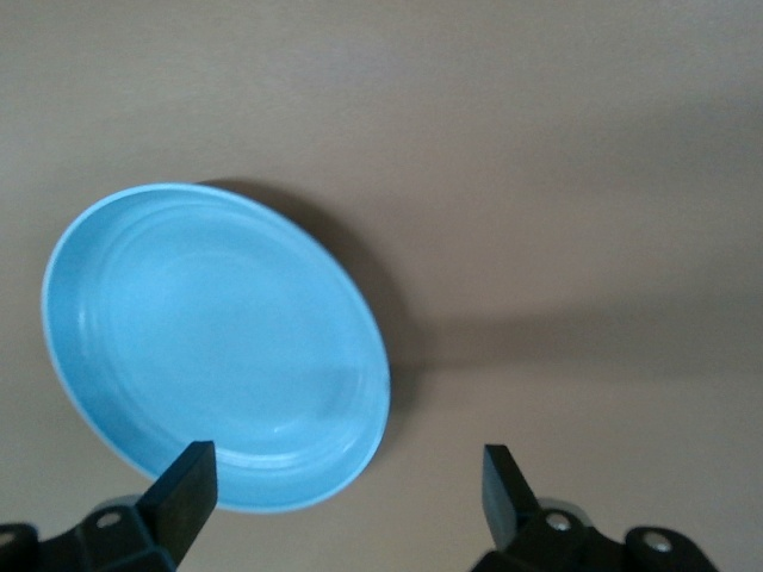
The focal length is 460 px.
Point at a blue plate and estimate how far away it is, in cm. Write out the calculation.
Position in the image: (199, 321)
Edges: (45, 274), (386, 415)
Size in pixels = √((386 − 45)² + (415 − 274)²) = 369 px
Real size ≈ 19.5 cm
Depth = focal length × real size ÷ size in pixels = 460 × 19.5 ÷ 369 = 24.3 cm
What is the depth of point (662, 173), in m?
0.196
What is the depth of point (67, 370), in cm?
27.0
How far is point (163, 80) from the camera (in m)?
0.221
